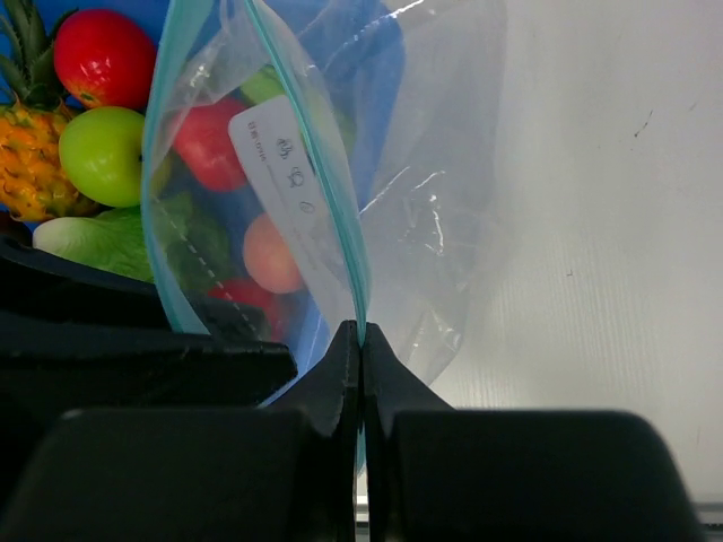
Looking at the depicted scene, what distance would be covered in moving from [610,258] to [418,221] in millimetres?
161

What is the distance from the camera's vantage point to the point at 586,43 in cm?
35.8

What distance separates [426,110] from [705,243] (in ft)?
0.821

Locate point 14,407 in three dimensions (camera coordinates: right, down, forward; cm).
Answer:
(-7.9, 3.0, 9.9)

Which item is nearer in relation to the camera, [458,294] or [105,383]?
[105,383]

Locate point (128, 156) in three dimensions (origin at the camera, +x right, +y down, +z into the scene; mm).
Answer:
(-187, -94, 345)

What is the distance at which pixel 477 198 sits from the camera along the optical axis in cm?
38.2

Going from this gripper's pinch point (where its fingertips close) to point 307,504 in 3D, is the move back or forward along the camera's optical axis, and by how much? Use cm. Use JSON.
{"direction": "back", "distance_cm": 10.6}

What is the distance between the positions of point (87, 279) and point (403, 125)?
315mm

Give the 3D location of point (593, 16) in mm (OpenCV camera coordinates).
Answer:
(185, -211, 356)

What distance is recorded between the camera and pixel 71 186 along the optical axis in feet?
1.250

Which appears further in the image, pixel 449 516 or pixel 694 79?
pixel 694 79

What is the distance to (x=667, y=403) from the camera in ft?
1.170

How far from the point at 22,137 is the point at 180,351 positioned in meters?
0.358

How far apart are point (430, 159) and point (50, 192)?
0.329 m

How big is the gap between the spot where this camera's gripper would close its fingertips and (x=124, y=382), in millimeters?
71

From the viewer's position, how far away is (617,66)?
0.354m

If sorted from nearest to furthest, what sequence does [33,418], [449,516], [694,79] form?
[449,516] → [33,418] → [694,79]

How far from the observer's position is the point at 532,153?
0.371 meters

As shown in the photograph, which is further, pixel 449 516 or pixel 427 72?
pixel 427 72

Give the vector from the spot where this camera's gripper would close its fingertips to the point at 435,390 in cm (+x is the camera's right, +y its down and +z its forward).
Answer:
(6.4, 8.3, 24.8)

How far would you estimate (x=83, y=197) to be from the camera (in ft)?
1.280

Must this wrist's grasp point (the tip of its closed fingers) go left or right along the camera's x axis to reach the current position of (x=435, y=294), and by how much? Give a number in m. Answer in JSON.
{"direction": "right", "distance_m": 0.063}

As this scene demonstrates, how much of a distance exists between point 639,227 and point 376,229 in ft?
0.711

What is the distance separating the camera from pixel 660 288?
35.4 cm

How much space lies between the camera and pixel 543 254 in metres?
0.372

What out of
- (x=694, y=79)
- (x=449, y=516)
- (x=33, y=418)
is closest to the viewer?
(x=449, y=516)
